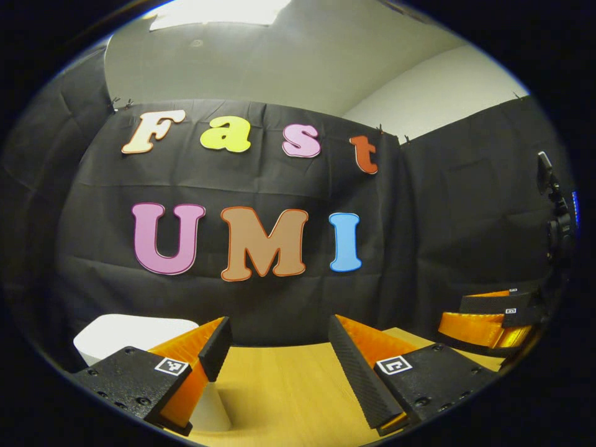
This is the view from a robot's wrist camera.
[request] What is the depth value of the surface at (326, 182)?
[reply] 0.791 m
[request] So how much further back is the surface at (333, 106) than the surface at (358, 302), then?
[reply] 1.000 m
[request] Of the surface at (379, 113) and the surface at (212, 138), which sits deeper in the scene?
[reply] the surface at (379, 113)
